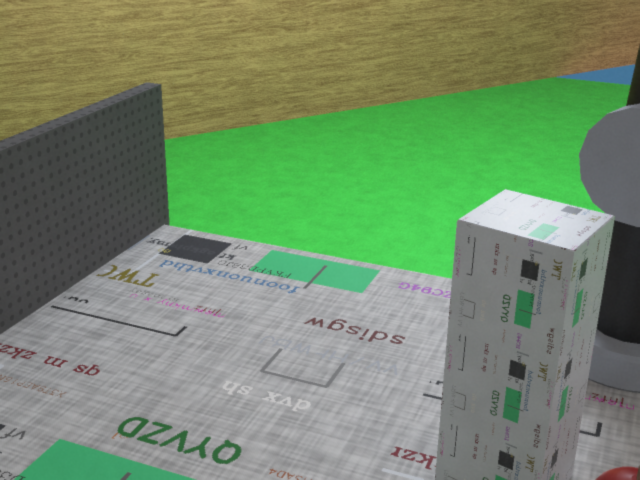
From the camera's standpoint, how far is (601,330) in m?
0.776

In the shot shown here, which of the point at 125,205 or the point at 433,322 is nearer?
the point at 433,322

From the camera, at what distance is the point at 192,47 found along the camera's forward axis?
362.7 cm

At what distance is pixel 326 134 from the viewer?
380.7 centimetres

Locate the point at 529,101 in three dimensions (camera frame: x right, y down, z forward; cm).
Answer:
(103.9, -68.7, 436.0)

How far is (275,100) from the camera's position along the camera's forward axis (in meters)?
3.931

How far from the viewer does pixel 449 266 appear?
2.621m

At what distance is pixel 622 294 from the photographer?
749 millimetres

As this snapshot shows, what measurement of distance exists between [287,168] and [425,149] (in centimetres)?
61.9

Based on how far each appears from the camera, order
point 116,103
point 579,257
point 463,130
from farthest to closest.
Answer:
point 463,130 → point 116,103 → point 579,257

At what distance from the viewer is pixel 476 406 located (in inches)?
23.43

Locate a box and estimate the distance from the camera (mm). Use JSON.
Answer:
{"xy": [520, 338], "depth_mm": 557}

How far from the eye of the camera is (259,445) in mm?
679

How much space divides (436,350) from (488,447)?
0.706 feet

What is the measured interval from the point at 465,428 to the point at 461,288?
105 millimetres

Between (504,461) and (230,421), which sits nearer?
(504,461)

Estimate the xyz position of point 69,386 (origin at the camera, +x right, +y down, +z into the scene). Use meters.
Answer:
(-0.213, 0.125, 0.749)

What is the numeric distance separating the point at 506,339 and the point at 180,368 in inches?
12.89
